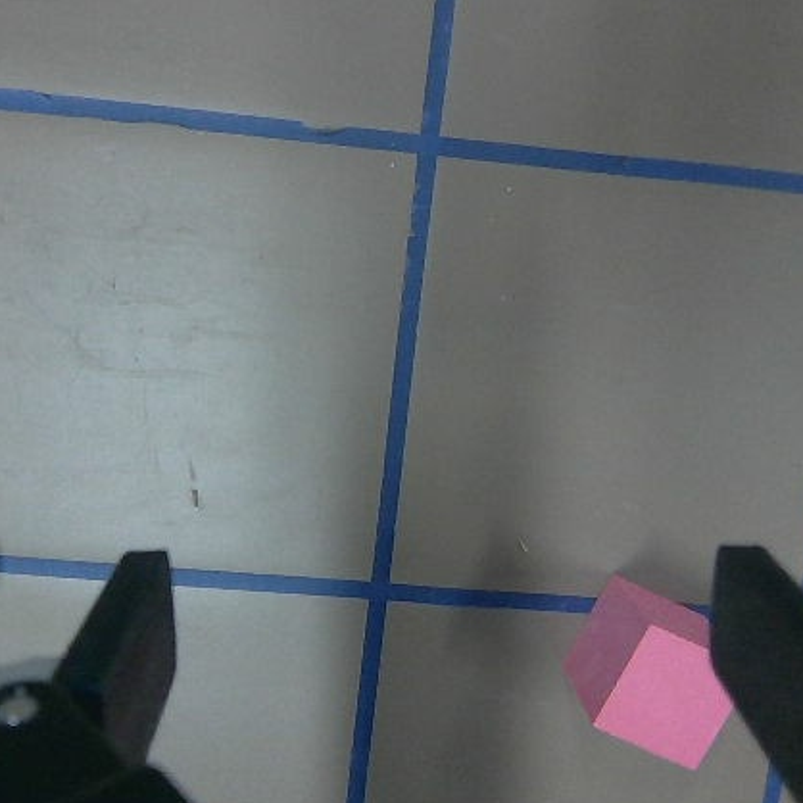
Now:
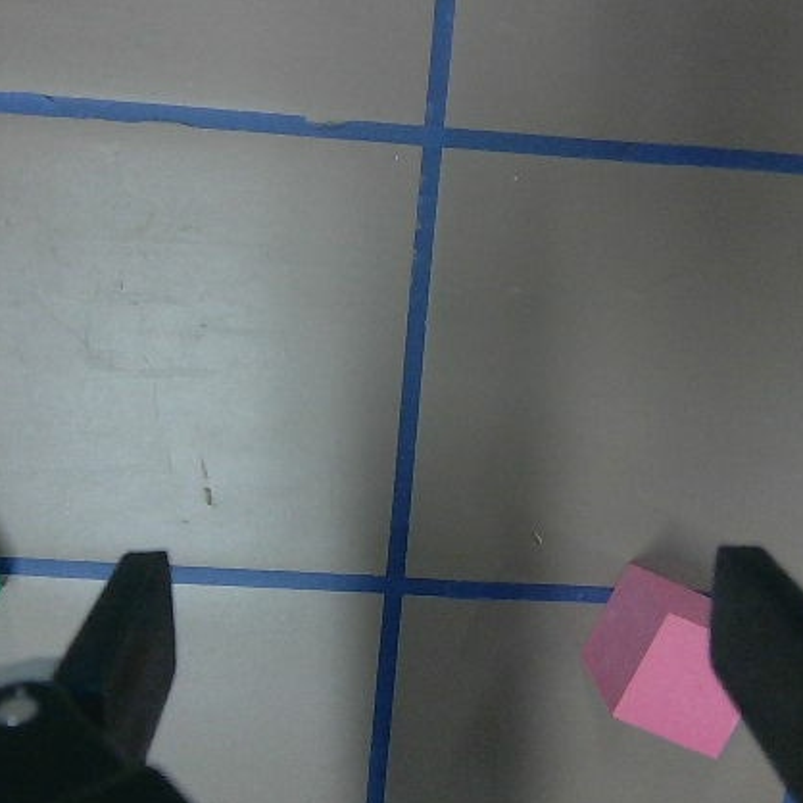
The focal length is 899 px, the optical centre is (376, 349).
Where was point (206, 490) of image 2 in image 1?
[193, 492]
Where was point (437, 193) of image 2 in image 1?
[431, 201]
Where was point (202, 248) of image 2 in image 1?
[196, 250]
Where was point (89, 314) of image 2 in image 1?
[81, 312]
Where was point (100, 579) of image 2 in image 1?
[86, 578]
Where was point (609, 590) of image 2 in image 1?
[593, 600]
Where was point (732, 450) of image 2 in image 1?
[718, 463]
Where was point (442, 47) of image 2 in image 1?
[440, 56]
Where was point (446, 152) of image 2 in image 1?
[441, 161]
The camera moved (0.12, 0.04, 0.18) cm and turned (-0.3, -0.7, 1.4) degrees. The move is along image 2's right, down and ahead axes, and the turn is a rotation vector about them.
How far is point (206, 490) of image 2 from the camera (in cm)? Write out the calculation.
Match in image 1: (193, 492)
Lens distortion: small
With the camera's turn undone = (193, 492) rotated by (0.3, 0.7, -1.4) degrees = (208, 491)
Shift in x = 208 - 206 = 2 px, too small to triangulate
Depth by eye ~ 47.0 cm
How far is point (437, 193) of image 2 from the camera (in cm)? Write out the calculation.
Match in image 1: (431, 201)
Lens distortion: small
With the camera's turn undone = (431, 201) rotated by (0.3, 0.7, -1.4) degrees = (438, 195)
Shift in y = 195 - 193 = 2 px, too small to triangulate
Depth by eye ~ 45.2 cm
